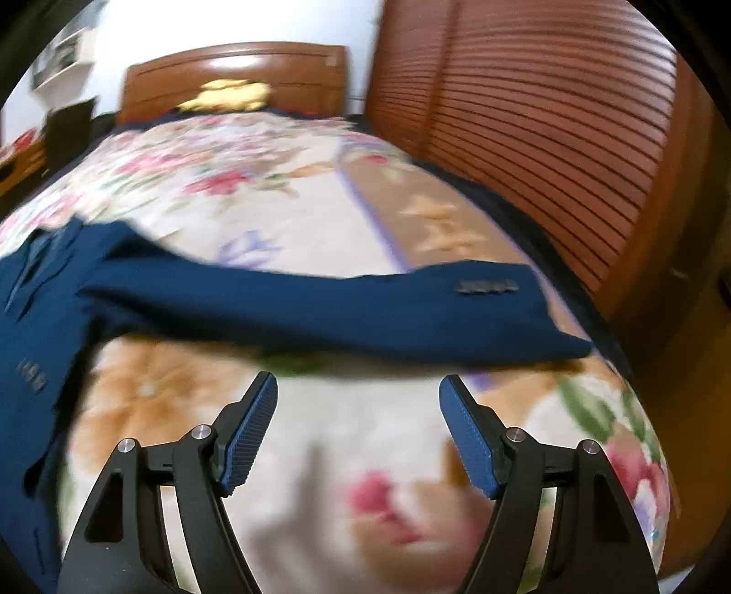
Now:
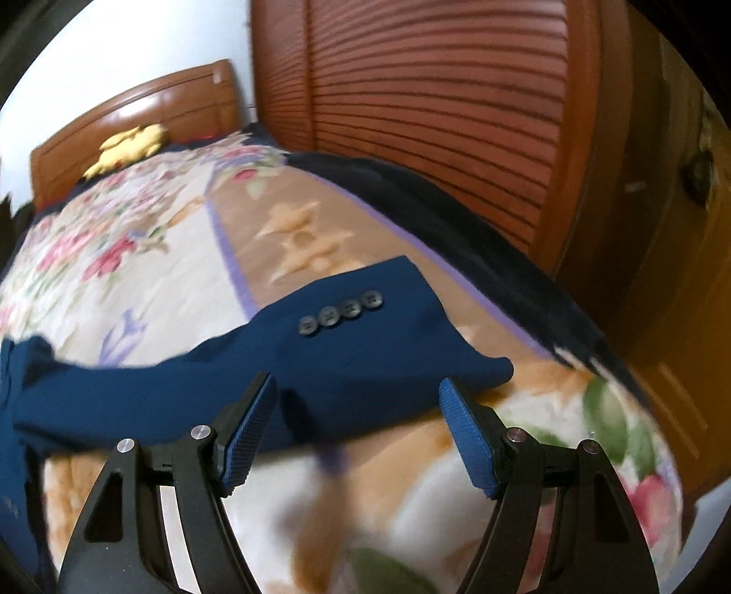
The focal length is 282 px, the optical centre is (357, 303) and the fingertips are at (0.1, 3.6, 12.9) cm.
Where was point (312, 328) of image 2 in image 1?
[467, 290]
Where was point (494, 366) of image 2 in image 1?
[577, 347]
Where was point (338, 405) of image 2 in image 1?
[482, 343]
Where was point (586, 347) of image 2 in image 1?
[623, 372]
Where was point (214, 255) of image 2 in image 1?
[357, 214]
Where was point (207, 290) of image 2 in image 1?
[354, 238]
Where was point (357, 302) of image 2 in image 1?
[502, 283]
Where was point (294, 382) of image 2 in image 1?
[449, 321]
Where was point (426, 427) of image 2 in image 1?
[538, 375]
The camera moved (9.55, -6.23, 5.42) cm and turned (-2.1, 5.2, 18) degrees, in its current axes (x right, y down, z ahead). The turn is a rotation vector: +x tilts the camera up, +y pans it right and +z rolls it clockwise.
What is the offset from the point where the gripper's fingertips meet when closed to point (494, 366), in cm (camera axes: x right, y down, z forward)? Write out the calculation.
Same point in image 1: (577, 347)
Lens distortion: too large to triangulate
Depth: about 14.3 cm
Right of the camera: about 7.8 cm
Down from the camera: about 3.5 cm
From the fingertips = (right, down, depth) - fingertips = (7.8, 3.5, 14.3) - (0.1, 3.6, 12.9) = (7.7, -0.1, 1.4) cm
Between the fingers? no
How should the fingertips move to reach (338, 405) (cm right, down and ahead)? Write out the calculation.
Same point in image 1: (482, 343)
Lens distortion: too large to triangulate
Depth: about 14.3 cm
Right of the camera: about -1.0 cm
Down from the camera: about 5.4 cm
From the fingertips = (right, down, depth) - fingertips = (-1.0, 5.4, 14.3) - (0.1, 3.6, 12.9) = (-1.1, 1.8, 1.4) cm
Between the fingers? no
